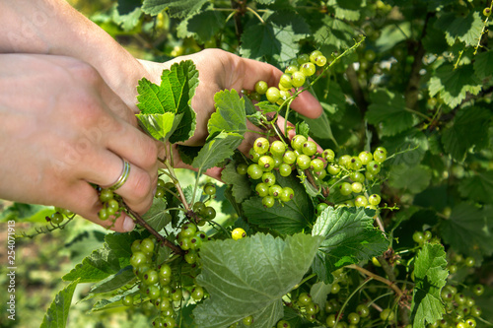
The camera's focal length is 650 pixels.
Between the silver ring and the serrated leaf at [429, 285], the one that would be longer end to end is the serrated leaf.
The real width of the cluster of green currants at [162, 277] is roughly 0.05 m.
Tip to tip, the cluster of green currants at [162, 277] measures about 0.07 m.
